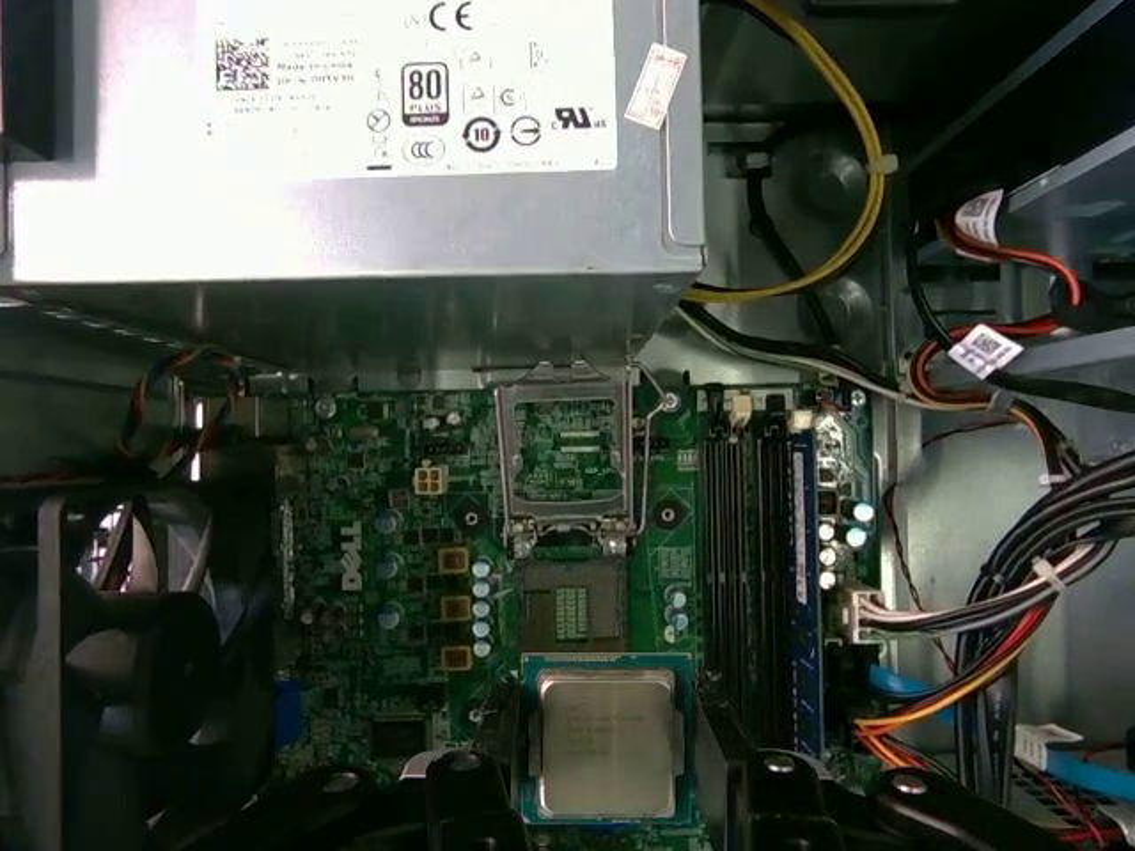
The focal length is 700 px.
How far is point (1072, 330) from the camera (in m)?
0.196
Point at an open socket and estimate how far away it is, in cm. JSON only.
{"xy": [571, 610], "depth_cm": 26.7}
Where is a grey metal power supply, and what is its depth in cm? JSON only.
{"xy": [355, 144], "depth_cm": 13.0}
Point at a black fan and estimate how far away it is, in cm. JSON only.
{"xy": [107, 674], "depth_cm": 15.2}
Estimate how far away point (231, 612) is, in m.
0.210
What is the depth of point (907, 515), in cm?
28.1
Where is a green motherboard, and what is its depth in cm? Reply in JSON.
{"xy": [382, 532], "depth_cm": 26.3}
